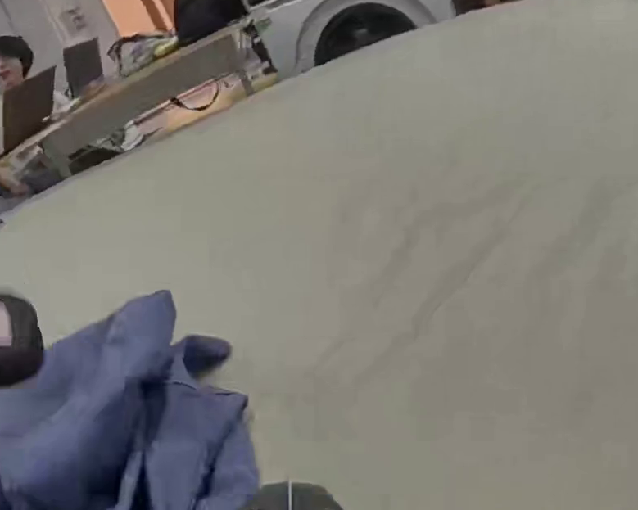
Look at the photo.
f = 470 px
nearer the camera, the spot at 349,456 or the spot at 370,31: The spot at 349,456
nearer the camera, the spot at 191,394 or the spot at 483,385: The spot at 483,385
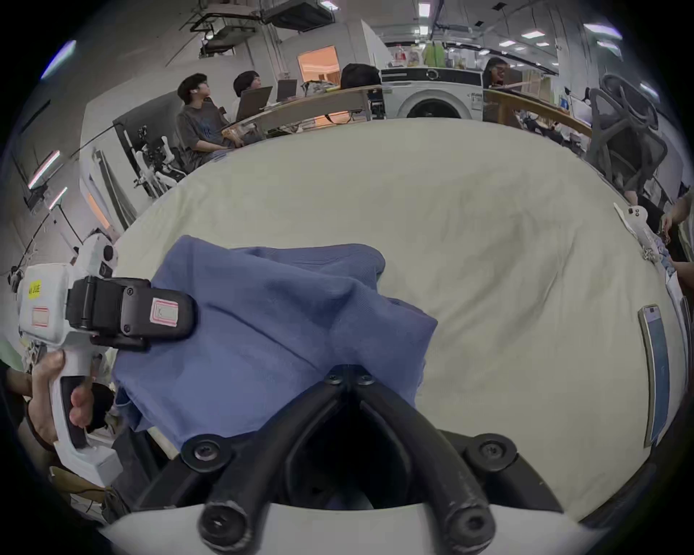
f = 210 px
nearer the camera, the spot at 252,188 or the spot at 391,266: The spot at 391,266
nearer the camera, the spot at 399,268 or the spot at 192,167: The spot at 399,268
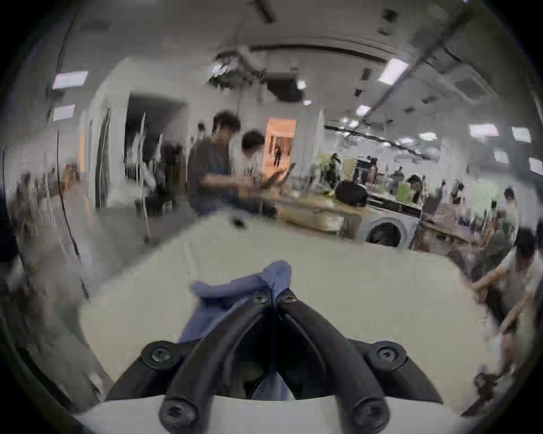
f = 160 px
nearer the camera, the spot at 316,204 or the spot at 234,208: The spot at 316,204
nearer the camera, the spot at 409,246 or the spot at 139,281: The spot at 139,281
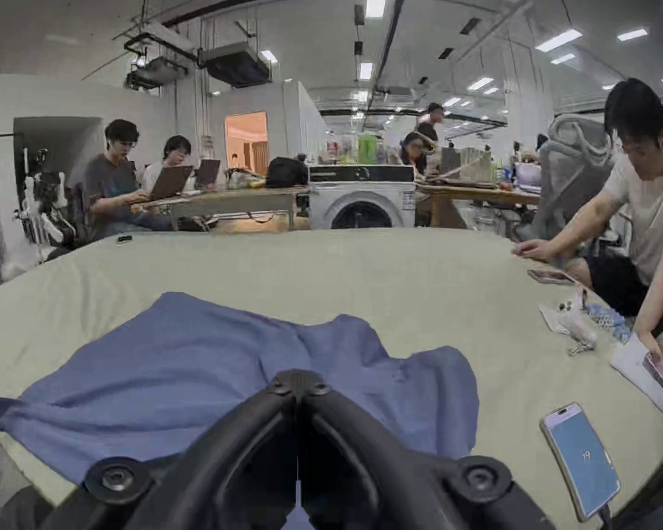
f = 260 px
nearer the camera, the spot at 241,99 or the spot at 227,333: The spot at 227,333
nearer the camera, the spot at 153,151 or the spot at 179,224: The spot at 179,224
